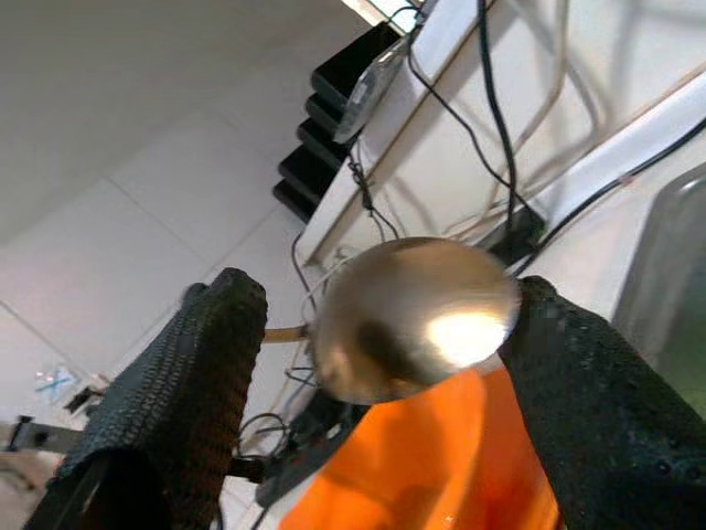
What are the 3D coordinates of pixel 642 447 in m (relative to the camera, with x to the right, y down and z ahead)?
(0.037, 0.024, 0.056)

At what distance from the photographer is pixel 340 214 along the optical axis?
2.409 feet

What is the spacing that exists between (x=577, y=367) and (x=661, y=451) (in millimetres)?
16

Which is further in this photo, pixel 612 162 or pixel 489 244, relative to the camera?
pixel 489 244

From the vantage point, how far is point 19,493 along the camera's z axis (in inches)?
24.71

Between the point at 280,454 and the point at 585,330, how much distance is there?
0.637 meters

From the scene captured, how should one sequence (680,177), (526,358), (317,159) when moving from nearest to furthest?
1. (526,358)
2. (680,177)
3. (317,159)

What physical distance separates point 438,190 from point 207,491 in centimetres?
55.0

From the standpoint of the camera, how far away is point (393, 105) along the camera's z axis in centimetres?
49.4

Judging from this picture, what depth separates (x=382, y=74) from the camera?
0.435 m

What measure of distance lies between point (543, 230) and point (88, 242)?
0.795 meters

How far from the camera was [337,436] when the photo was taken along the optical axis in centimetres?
56.1

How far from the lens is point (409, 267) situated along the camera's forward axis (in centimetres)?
9.5

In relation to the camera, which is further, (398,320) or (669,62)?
(669,62)

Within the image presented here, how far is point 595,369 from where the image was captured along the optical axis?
0.066m

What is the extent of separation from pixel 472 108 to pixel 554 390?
17.43 inches

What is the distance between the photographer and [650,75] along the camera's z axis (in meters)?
0.352

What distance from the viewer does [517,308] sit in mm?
85

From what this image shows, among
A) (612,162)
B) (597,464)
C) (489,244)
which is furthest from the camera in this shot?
(489,244)

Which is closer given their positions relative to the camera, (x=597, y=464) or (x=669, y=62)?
(x=597, y=464)

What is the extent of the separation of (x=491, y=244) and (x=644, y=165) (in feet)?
0.561

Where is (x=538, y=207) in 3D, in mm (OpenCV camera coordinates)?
(206, -59, 485)

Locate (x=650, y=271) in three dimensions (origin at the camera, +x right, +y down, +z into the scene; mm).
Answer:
(190, 7, 279)
